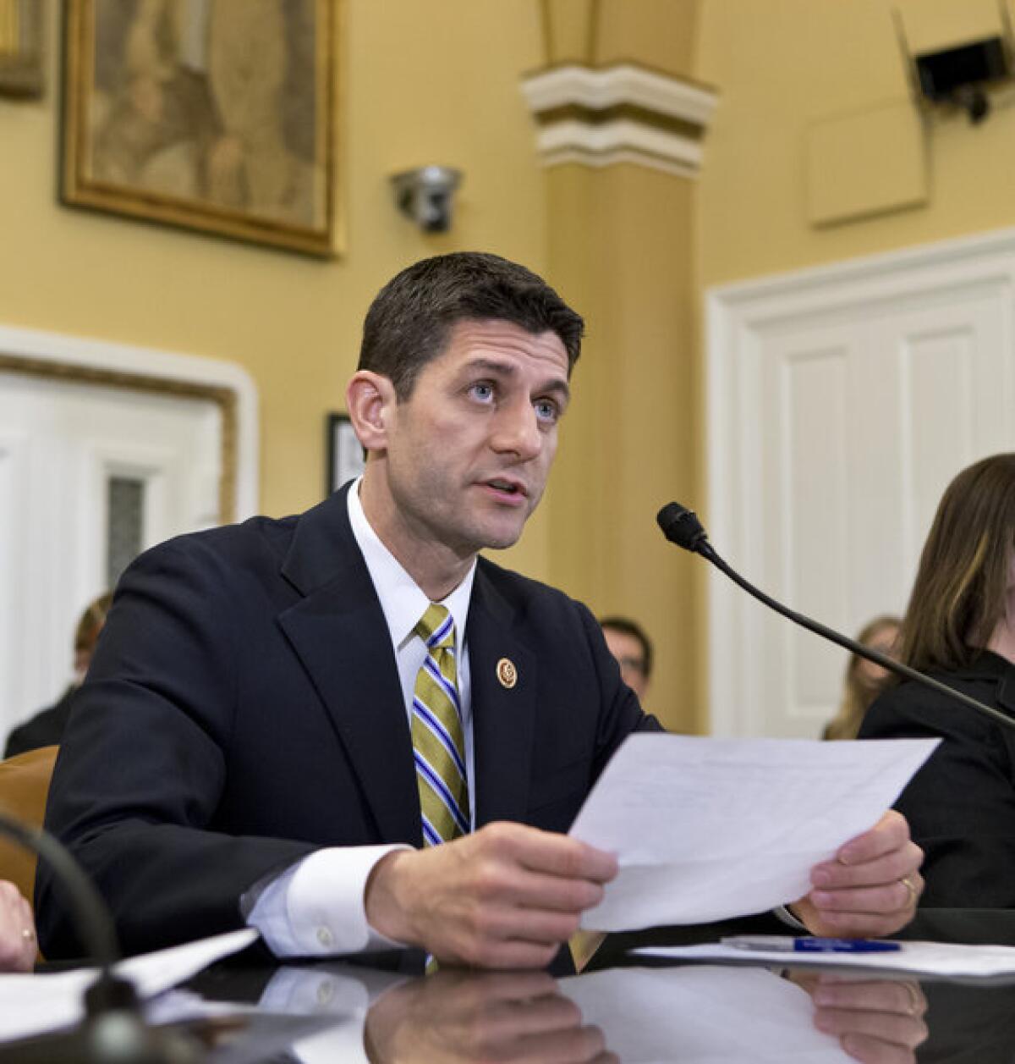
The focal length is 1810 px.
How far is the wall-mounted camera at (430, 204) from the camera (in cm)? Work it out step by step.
Edges: (389, 180), (462, 180)
True size ≈ 24.4 cm
Apparent size = 462 - 389 = 73 px
Depth = focal length · true size / apparent size = 1810 · 24.4 / 73 = 605.0 cm
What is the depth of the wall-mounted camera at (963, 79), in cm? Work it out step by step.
Edges: (914, 77), (1014, 77)
True size ≈ 32.4 cm
Apparent size = 1014 - 914 = 100 px
Depth = focal length · true size / apparent size = 1810 · 32.4 / 100 = 586.4 cm
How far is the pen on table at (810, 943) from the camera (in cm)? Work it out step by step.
Edges: (720, 941), (901, 949)
True size ≈ 16.2 cm
Apparent size = √((901 - 720)² + (949 - 941)²) = 181 px
Depth = focal length · true size / apparent size = 1810 · 16.2 / 181 = 162.0 cm
